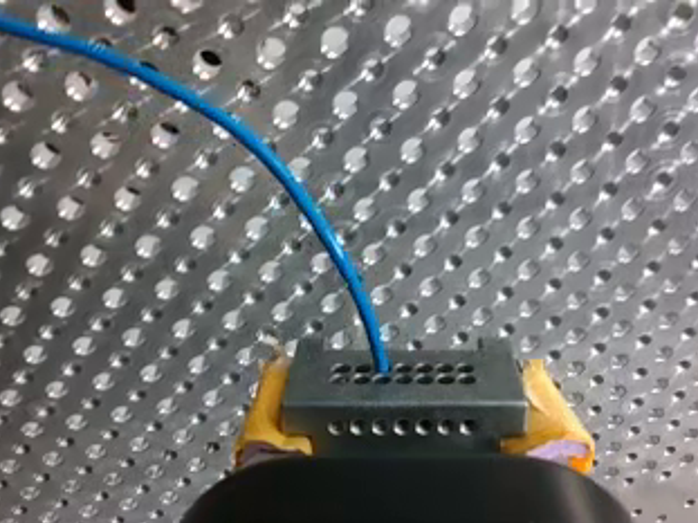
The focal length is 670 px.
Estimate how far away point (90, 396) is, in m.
0.290
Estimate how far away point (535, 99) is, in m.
0.229
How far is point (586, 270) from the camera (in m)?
0.275
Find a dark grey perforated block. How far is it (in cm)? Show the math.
Pixel: (402, 389)
Endpoints: (281, 396), (524, 396)
Size in pixels = 524 − 281 = 243 px
True size ≈ 4.1 cm
Distance = focal length × true size ÷ size in pixels = 670 × 4.1 ÷ 243 = 11.3 cm
